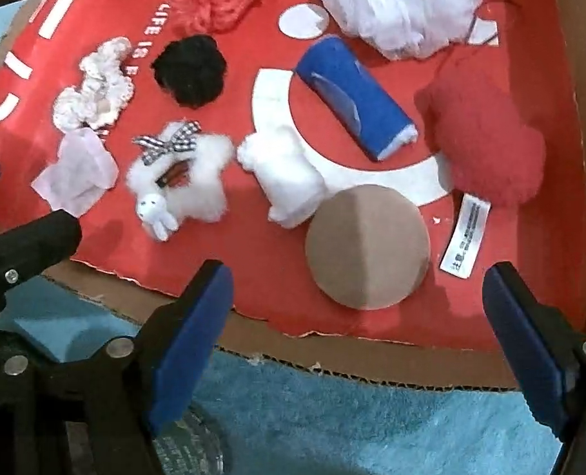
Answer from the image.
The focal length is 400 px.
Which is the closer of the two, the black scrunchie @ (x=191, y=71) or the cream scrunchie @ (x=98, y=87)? Pretty sure it's the black scrunchie.
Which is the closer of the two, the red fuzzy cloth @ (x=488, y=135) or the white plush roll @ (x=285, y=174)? Pretty sure it's the red fuzzy cloth.
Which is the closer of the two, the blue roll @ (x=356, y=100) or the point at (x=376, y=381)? Pretty sure it's the point at (x=376, y=381).
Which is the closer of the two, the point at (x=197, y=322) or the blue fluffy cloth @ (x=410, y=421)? Pretty sure it's the point at (x=197, y=322).
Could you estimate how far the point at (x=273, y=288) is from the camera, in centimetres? Close to 18.0 centimetres.
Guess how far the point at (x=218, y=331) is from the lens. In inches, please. Roughly 4.1 inches.
